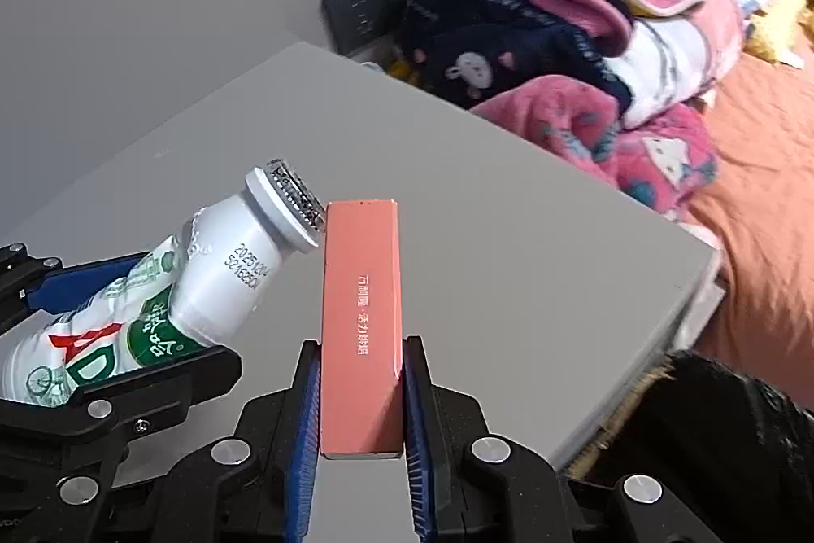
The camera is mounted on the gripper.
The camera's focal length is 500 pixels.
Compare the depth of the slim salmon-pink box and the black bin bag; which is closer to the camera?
The slim salmon-pink box
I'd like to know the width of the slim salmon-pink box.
About 0.019 metres
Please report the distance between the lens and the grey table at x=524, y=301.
About 0.265 metres
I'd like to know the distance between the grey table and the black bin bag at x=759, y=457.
About 0.245 metres
